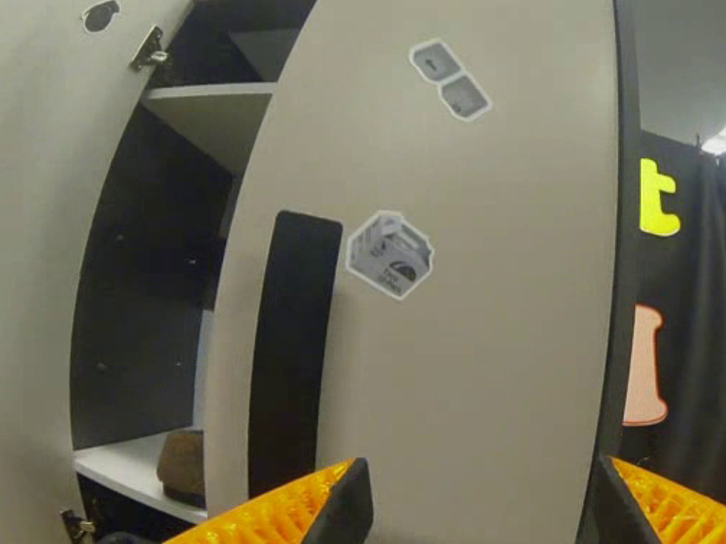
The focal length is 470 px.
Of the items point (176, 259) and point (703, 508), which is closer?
point (703, 508)

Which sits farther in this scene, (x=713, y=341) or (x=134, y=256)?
(x=713, y=341)

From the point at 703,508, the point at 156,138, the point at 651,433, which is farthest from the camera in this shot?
the point at 651,433

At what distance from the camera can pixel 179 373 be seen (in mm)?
618

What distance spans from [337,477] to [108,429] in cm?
46.7

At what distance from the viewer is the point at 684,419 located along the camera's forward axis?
2.898 ft

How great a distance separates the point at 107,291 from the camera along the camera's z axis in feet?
1.54

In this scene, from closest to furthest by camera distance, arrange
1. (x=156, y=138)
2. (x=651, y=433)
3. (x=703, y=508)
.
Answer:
(x=703, y=508)
(x=156, y=138)
(x=651, y=433)

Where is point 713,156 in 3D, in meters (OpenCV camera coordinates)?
(1.133, -0.455, 1.160)

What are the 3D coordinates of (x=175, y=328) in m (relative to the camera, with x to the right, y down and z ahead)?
(-0.266, 0.086, 0.605)

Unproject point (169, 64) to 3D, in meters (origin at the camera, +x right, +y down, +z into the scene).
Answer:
(-0.246, -0.267, 0.461)

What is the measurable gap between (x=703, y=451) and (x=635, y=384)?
30.0cm

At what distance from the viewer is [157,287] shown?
0.56 metres

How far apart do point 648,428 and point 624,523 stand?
1065 mm

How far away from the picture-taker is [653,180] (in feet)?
3.81

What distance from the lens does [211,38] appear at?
1.687ft

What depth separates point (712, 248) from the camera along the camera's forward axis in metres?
1.05

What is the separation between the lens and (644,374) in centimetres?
91.7

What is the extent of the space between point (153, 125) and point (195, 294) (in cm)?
27.4

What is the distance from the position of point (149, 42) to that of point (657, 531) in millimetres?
588

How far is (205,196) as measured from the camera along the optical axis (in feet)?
2.08

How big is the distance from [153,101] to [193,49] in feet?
0.35

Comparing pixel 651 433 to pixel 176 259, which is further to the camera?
pixel 651 433
